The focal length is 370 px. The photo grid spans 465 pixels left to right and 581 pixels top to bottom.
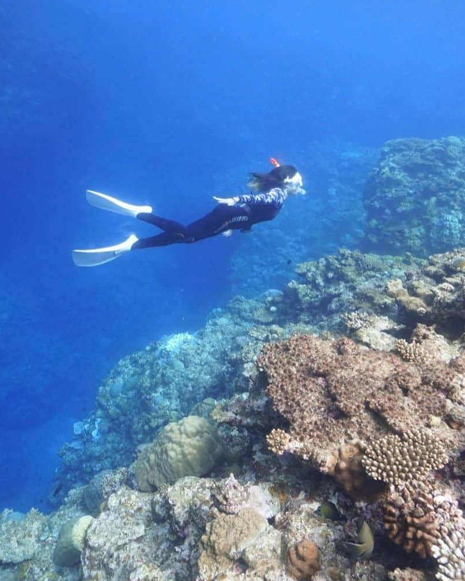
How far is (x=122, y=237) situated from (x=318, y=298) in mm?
27611

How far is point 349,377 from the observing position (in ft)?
15.8

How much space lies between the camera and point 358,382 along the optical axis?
187 inches

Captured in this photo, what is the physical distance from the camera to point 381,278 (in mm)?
12071

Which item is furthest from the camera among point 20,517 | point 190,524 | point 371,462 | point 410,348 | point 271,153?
point 271,153

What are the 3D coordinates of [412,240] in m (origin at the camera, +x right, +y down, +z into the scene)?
(9.24, -2.63, 19.54)

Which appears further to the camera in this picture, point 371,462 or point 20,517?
point 20,517

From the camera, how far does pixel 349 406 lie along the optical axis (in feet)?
14.8

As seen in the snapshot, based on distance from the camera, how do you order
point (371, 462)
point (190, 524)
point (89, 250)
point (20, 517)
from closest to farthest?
point (371, 462) → point (190, 524) → point (89, 250) → point (20, 517)

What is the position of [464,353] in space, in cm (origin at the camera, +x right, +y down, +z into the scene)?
(333, 89, 562)

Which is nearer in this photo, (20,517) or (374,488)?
(374,488)

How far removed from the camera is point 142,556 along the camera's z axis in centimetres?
506

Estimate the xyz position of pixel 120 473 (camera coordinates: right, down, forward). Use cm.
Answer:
(-289, 461, 957)

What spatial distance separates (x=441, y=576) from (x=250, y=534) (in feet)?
5.94

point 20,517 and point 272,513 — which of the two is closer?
point 272,513

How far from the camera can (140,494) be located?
639 centimetres

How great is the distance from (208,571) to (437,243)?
764 inches

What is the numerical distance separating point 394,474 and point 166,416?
11505 millimetres

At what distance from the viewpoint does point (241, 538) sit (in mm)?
3931

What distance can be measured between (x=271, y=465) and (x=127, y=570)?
2.35 meters

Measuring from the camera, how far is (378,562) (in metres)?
3.44

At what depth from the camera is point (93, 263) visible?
7.96 m

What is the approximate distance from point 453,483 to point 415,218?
1945 cm
